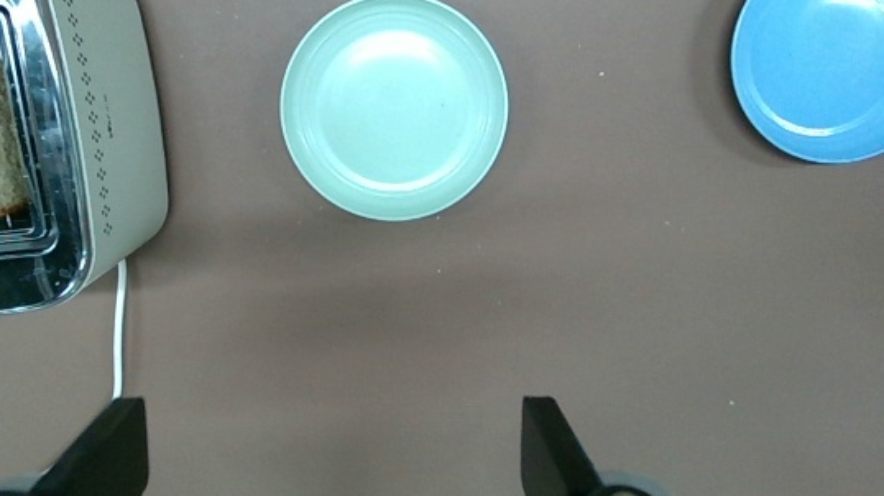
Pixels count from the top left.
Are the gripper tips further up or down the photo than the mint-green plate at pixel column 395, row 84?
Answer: down
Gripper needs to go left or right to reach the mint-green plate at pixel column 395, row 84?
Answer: right
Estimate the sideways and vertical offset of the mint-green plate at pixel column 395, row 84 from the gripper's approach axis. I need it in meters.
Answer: 0.026 right, then 0.102 up
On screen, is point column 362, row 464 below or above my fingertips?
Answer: below
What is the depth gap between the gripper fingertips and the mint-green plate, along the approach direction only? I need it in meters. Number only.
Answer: 0.416
